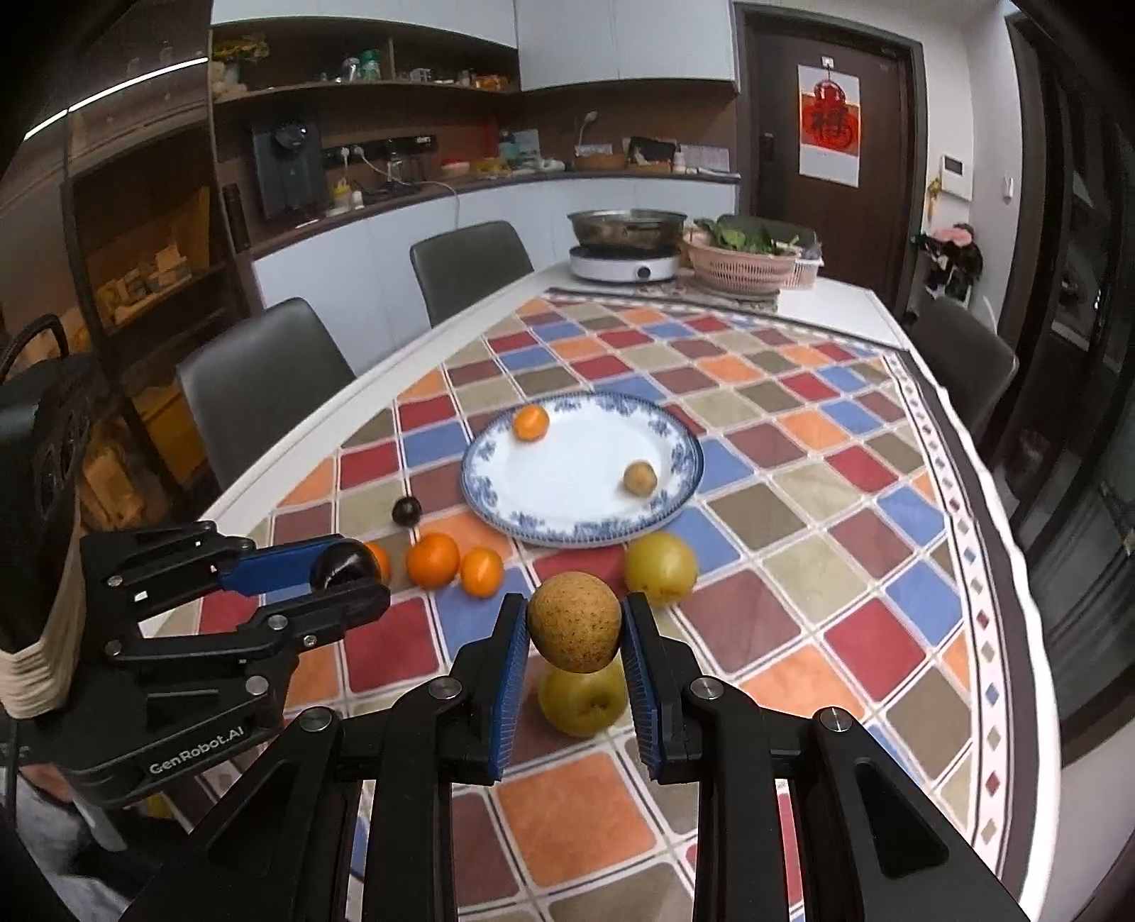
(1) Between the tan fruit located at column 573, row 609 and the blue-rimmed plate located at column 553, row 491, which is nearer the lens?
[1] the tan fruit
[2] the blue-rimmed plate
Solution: 1
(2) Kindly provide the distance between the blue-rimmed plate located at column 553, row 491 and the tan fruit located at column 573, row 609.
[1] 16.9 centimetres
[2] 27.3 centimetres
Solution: 2
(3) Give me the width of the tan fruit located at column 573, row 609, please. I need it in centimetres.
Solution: 2.4 centimetres
